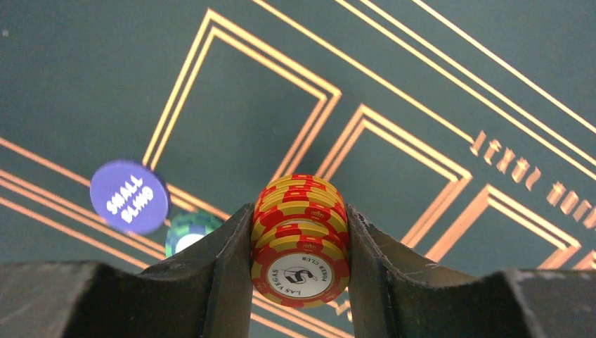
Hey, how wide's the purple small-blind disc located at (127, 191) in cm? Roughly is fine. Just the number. 5
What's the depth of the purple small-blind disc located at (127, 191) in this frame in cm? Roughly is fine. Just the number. 18
